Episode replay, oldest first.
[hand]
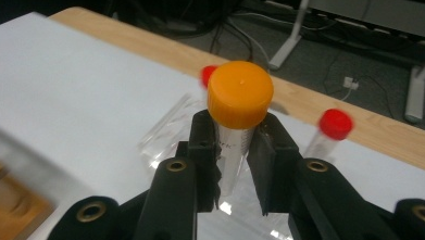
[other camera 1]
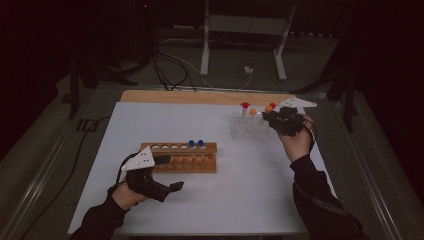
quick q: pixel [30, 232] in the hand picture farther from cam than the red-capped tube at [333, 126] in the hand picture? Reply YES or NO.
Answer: YES
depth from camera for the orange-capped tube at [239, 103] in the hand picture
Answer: 2 inches
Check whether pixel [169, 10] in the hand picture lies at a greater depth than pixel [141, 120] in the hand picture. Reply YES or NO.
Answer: YES
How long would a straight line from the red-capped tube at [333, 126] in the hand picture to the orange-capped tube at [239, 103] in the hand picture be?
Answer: 5 inches
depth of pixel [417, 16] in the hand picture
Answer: 49 inches
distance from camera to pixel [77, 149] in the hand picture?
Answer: 11 inches
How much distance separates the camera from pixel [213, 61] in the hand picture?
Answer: 18 inches
